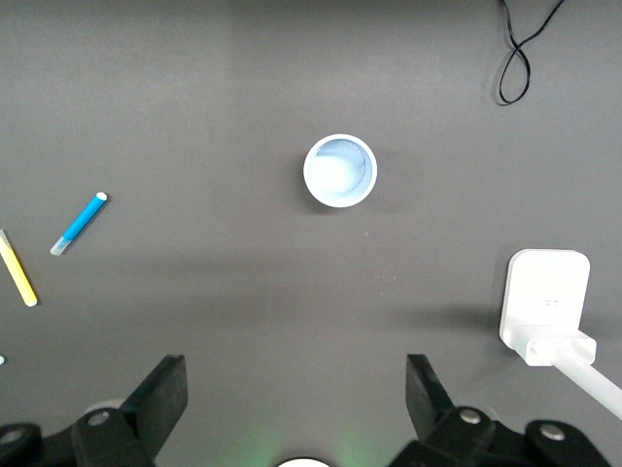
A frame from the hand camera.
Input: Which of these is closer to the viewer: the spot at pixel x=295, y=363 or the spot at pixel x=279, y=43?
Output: spot at pixel x=279, y=43
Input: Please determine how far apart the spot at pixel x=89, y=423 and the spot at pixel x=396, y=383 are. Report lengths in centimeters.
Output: 62.1
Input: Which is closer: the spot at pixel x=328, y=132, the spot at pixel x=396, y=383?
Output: spot at pixel x=328, y=132
